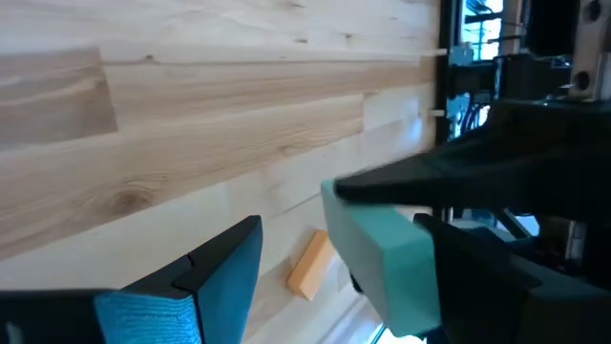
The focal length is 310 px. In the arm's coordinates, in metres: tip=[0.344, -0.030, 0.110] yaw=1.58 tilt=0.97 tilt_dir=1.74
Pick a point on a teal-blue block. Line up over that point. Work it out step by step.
Teal-blue block: at (383, 258)
Spot straight below the gripper: (158, 183)
Offset right in the picture ≈ -0.018 m (measured in the arm's xy plane; from this camera angle, the point appears right of the landing spot)
Offset up in the picture ≈ 0.003 m
Picture right, in the arm's axes = (cos(yaw), sin(yaw)) = (cos(1.58), sin(1.58)) = (-0.009, 1.000)
Picture up, in the arm's axes = (-sin(yaw), cos(yaw)) = (-1.000, -0.009)
Move = offset right × picture right + offset up × picture up = -0.018 × (-0.009, 1.000) + 0.003 × (-1.000, -0.009) = (-0.003, -0.018) m
New position = tip + move = (0.344, -0.030) + (-0.003, -0.018) = (0.341, -0.048) m
Distance to move = √((-0.003)² + (-0.018)²) = 0.018 m
Already lined up (within 0.02 m)? 0.018 < 0.02, so yes
